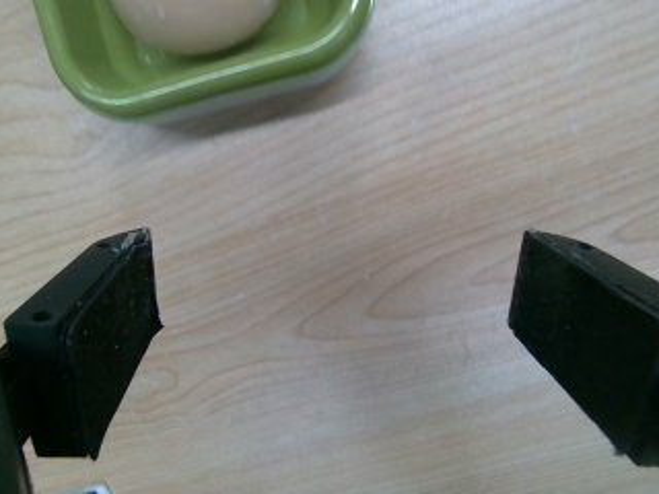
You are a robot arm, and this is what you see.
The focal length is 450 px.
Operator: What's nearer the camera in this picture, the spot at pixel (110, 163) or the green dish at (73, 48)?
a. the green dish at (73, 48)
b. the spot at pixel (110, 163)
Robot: a
